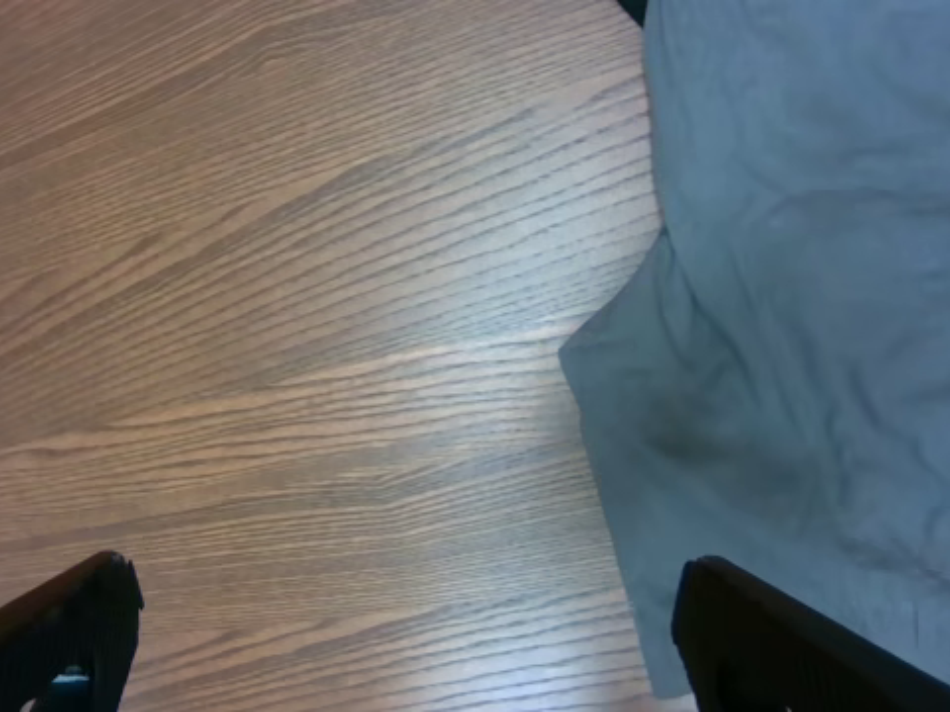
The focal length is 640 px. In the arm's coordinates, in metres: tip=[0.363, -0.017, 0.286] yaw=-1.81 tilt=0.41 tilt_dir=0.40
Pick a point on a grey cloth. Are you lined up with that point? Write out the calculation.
Grey cloth: at (804, 368)
Where the gripper would land: (534, 364)
Gap right in the picture ≈ 0.132 m
Gap up in the picture ≈ 0.007 m
Picture right, in the arm's axes = (cos(yaw), sin(yaw)) = (cos(-1.81), sin(-1.81)) = (-0.237, -0.972)
Picture up, in the arm's axes = (-sin(yaw), cos(yaw)) = (0.972, -0.237)
Move = gap right · picture right + gap up · picture up = 0.132 · (-0.237, -0.972) + 0.007 · (0.972, -0.237) = (-0.024, -0.130) m
Goal = tip + move = (0.363, -0.017) + (-0.024, -0.130) = (0.339, -0.147) m
Distance to move = √((-0.024)² + (-0.130)²) = 0.132 m
Lined up (within 0.02 m)? 0.132 ≥ 0.02, so no
